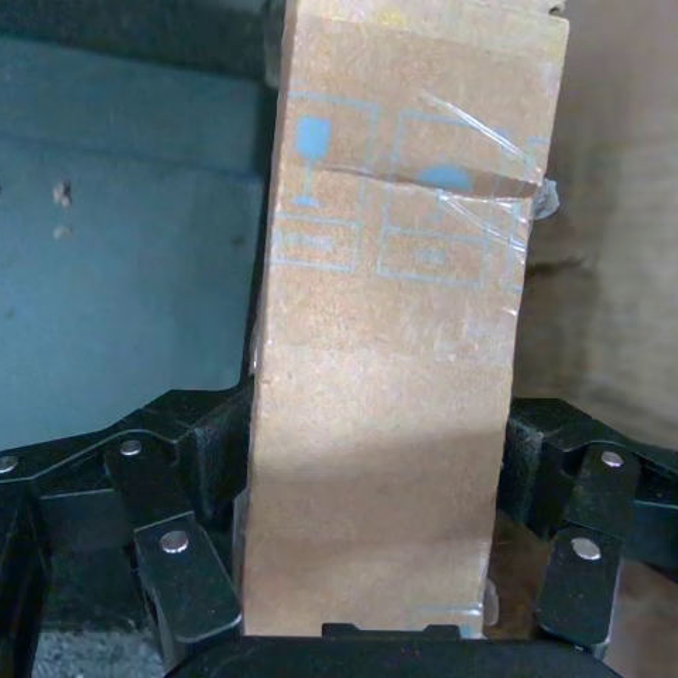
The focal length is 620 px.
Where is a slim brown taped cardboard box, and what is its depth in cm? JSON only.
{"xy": [423, 78], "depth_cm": 11.5}
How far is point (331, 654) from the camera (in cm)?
7.0
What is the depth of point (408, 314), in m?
0.12
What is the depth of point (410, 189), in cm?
11.8
